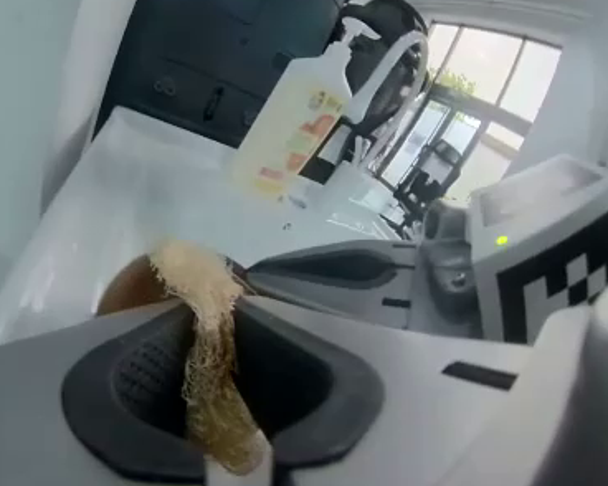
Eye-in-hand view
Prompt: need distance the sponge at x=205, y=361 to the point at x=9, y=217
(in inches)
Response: 11.9 inches

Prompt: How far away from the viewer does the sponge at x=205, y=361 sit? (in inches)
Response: 4.0 inches

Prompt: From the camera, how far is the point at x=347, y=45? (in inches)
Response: 11.9 inches

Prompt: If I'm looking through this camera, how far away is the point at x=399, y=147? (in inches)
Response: 224.7 inches

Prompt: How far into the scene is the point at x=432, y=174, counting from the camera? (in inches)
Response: 108.1 inches

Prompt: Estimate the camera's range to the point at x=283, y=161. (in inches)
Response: 14.5 inches

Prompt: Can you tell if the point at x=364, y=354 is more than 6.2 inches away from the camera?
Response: no

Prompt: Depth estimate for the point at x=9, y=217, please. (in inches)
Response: 6.2 inches

